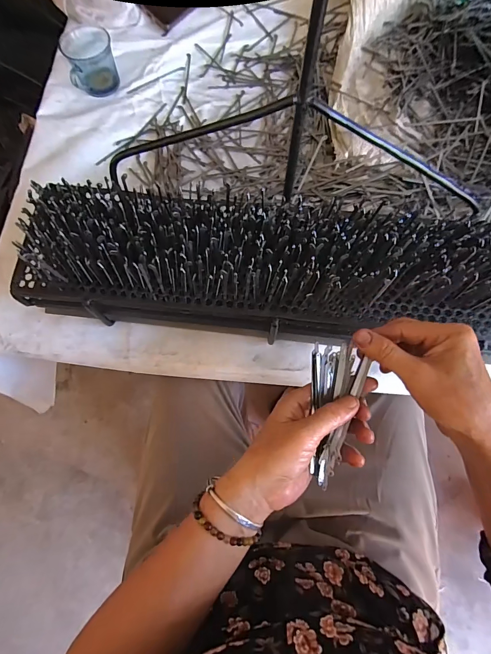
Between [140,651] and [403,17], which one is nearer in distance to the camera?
[140,651]

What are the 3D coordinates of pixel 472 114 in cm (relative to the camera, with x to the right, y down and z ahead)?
(35.2, -33.1, 50.8)

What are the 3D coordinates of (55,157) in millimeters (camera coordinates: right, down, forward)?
(-295, -264, 509)

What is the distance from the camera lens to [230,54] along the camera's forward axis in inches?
23.10

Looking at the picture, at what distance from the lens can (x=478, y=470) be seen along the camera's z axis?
0.257m

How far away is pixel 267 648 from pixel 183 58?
79.6cm

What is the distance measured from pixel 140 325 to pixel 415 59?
2.051 feet

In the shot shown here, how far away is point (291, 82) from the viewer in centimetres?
56.2

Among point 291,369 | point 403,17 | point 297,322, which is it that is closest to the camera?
point 297,322

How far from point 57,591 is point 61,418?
0.445 metres

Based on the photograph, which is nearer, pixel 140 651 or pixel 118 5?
pixel 140 651

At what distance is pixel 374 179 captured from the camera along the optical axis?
47.1 cm

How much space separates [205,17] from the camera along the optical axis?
613mm

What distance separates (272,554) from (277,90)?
0.677m

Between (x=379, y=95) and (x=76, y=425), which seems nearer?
(x=379, y=95)

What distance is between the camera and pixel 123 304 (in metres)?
0.367

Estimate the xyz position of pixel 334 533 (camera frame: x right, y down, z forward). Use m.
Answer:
(0.109, 0.254, 0.403)

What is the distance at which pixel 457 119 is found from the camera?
51.3 centimetres

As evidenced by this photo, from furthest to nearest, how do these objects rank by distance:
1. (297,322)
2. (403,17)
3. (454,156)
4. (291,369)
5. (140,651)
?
(403,17), (454,156), (291,369), (297,322), (140,651)

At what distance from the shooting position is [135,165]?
52.4 centimetres

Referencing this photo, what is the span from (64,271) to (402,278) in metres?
0.371

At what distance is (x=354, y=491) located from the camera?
1.376 ft

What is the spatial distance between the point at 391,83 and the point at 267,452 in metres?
0.611
